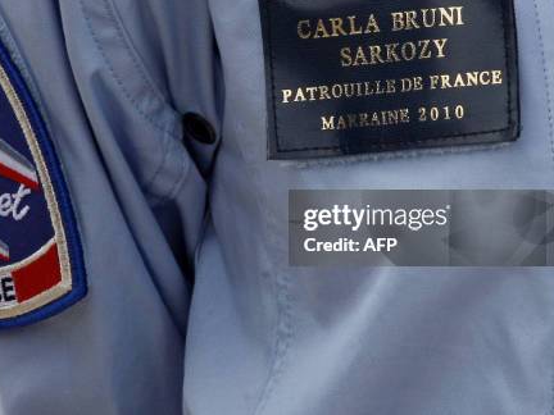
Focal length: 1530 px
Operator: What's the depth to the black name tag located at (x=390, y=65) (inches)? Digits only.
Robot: 21.0
